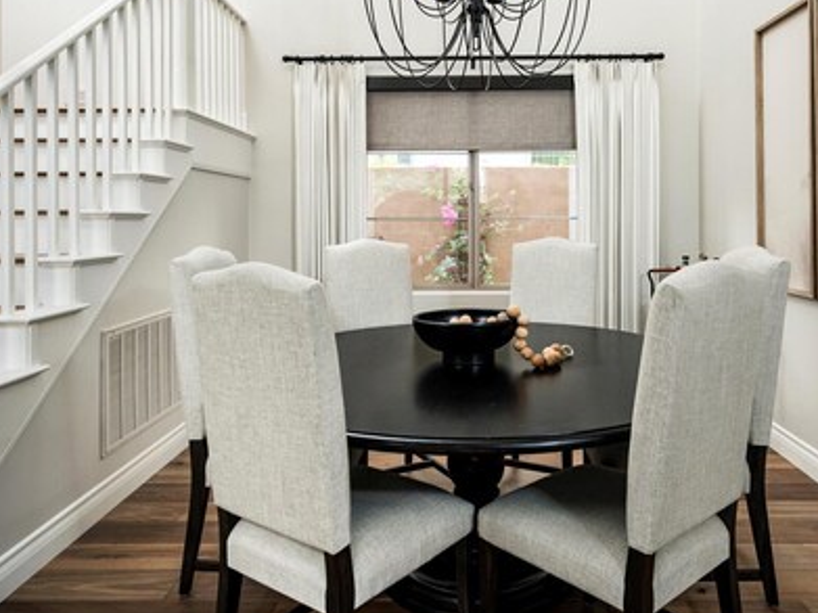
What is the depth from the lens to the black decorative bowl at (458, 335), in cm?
209.1
